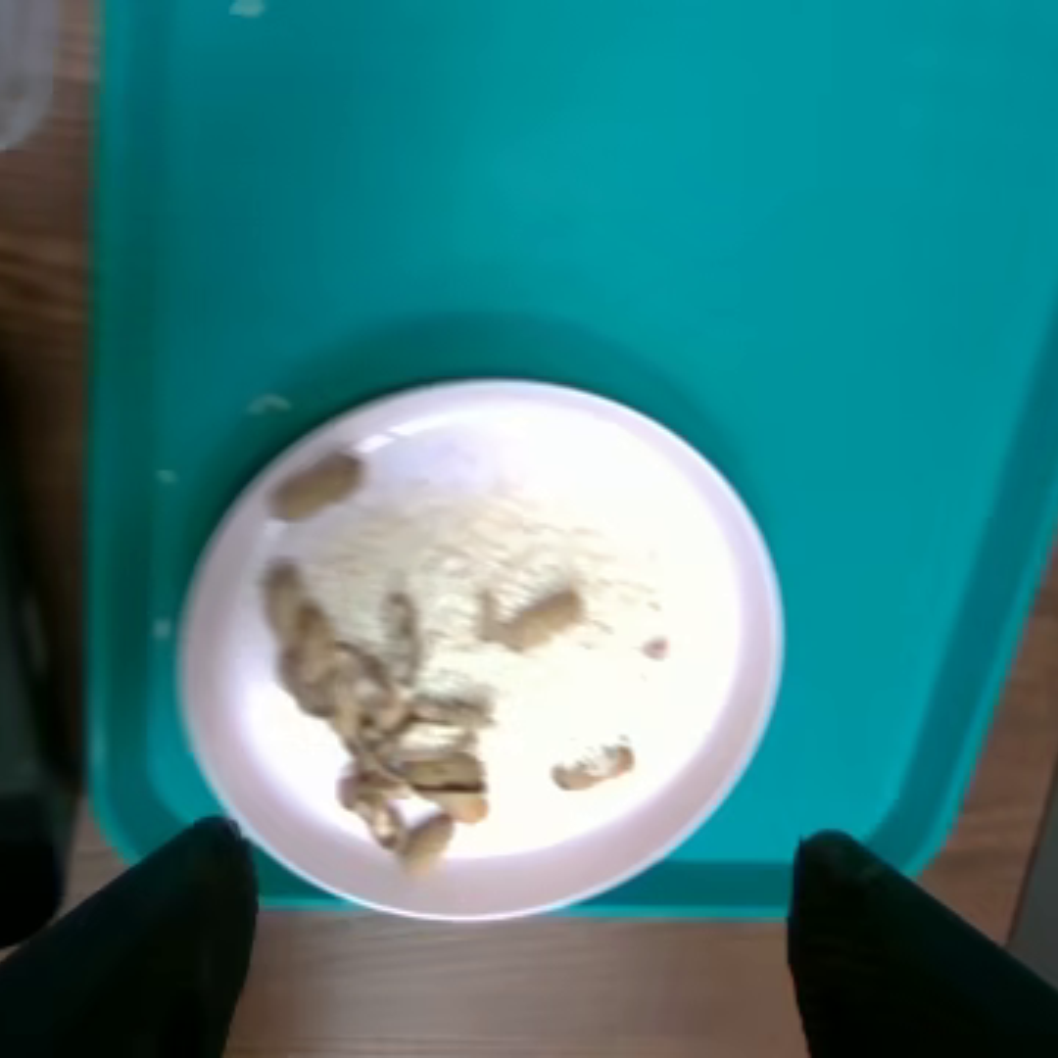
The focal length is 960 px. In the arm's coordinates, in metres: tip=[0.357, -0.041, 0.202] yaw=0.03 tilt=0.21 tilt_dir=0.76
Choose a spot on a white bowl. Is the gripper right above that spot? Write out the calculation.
White bowl: pixel (454, 439)
Going straight down, the gripper lands at: (416, 435)
Offset right in the image ≈ 0.012 m
Offset up in the image ≈ -0.001 m
Image right, in the arm's axes = (cos(yaw), sin(yaw)) = (cos(0.03), sin(0.03)) = (1.000, 0.030)
Image up, in the arm's axes = (-sin(yaw), cos(yaw)) = (-0.030, 1.000)
Move = offset right * image right + offset up * image up = 0.012 * (1.000, 0.030) + (-0.001) * (-0.030, 1.000) = (0.012, -0.001) m
Goal = tip + move = (0.357, -0.041) + (0.012, -0.001) = (0.369, -0.042) m
Distance to move = sqrt(0.012^2 + (-0.001)^2) = 0.012 m
Lined up (within 0.02 m)? 0.012 < 0.02, so yes
